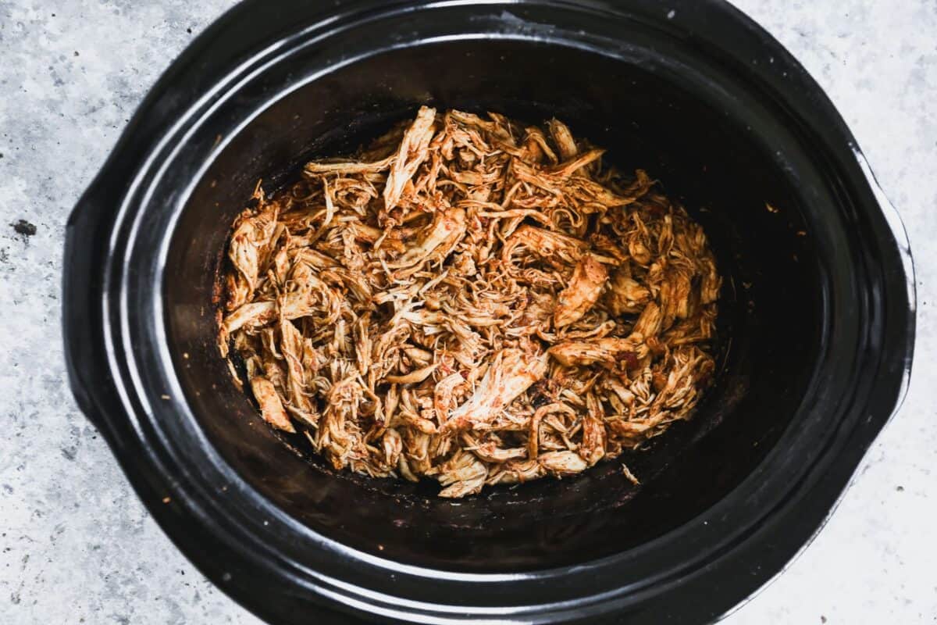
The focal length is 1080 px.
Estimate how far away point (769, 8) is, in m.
0.502
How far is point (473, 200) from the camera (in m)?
0.481
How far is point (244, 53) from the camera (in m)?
0.401
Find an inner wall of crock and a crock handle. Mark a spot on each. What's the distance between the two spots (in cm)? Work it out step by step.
Inner wall of crock: pixel (628, 139), depth ≈ 47.8 cm
Crock handle: pixel (905, 266), depth ≈ 42.0 cm
Difference in the image plane ≈ 11.5 cm
Depth difference = 47.8 − 42.0 = 5.8 cm
Distance = √(difference in the image plane² + depth difference²) = √(11.5² + 5.8²) = 12.9 cm
